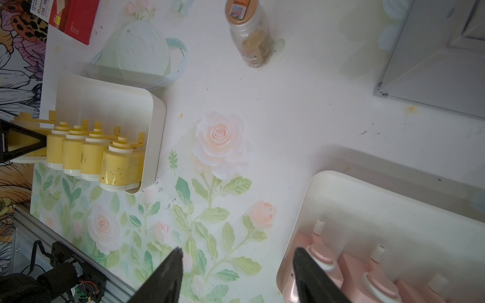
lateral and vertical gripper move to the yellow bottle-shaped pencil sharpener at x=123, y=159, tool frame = left: 19.3 cm, then down: 4.1 cm
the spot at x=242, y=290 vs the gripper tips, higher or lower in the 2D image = lower
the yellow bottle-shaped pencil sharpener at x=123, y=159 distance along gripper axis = 18.9 cm
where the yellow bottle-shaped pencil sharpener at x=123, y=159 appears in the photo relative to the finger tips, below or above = above
